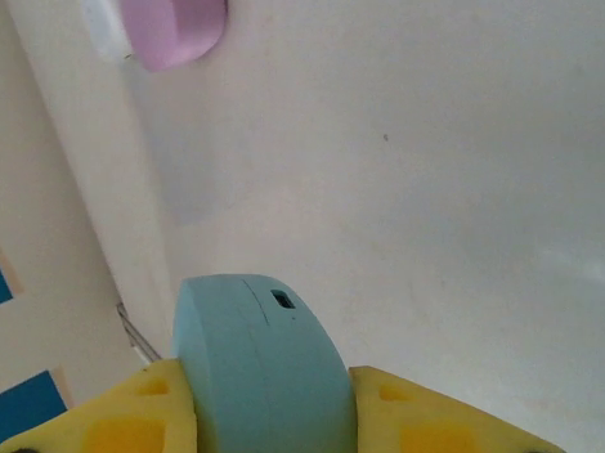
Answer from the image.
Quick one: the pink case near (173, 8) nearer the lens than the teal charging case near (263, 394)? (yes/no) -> no
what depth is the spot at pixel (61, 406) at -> 74.4 centimeters
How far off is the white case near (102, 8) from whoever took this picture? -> 24.3 centimeters
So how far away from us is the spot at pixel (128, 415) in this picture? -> 7.1 centimeters
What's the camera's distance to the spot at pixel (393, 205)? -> 15.7 centimeters
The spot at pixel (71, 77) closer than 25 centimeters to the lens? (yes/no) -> no
